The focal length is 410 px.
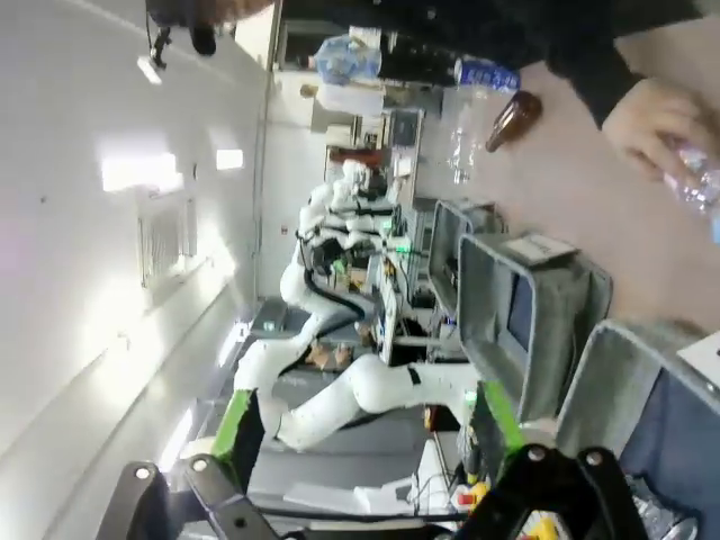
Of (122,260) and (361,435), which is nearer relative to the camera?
(122,260)

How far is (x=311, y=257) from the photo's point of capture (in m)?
1.015

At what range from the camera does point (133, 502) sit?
75 millimetres

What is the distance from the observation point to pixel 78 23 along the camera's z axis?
153.7 cm

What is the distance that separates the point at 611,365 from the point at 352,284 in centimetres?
321.3

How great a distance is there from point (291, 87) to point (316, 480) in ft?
16.896

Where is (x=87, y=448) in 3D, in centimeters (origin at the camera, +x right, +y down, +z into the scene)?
(-162.5, 101.5, 186.9)

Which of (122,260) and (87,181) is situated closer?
(87,181)

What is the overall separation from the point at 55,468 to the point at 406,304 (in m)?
2.451

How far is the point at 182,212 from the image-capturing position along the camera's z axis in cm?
333.6

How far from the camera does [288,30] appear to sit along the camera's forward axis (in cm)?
528.4

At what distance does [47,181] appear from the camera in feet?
5.223

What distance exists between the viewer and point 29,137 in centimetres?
140.3

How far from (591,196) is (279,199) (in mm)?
5569

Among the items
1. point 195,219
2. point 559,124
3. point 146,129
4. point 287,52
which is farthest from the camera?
point 287,52

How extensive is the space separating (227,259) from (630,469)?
4.728 meters

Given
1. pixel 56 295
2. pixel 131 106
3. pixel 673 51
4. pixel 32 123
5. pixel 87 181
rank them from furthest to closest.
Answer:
pixel 131 106
pixel 87 181
pixel 56 295
pixel 32 123
pixel 673 51

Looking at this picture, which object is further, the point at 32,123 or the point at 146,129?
the point at 146,129

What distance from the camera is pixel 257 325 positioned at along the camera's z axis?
5.596 meters

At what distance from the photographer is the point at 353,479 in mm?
3500

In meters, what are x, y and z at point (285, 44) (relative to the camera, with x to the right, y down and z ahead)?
(-1.133, -3.510, 5.333)

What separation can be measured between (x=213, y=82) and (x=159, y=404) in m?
3.163

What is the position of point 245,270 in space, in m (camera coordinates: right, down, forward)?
(-1.567, -0.098, 5.388)
